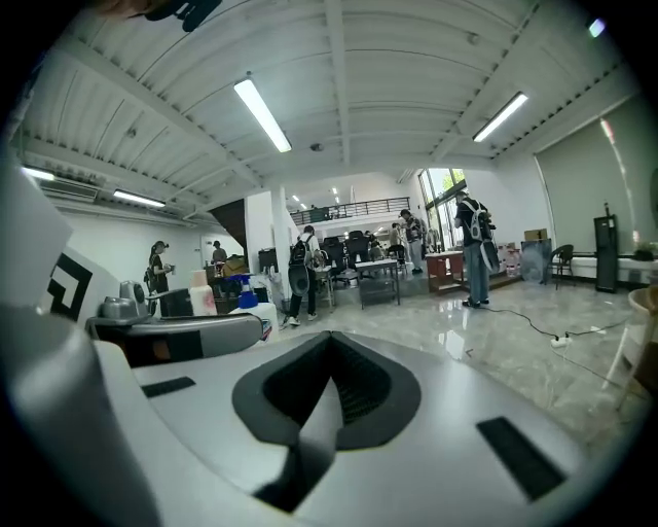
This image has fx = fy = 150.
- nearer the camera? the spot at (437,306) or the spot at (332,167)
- the spot at (437,306)
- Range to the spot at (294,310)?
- 2.41 m
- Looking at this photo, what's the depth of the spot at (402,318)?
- 2.11 m
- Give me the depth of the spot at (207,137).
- 1.55 m
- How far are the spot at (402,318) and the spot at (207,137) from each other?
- 3.97 m
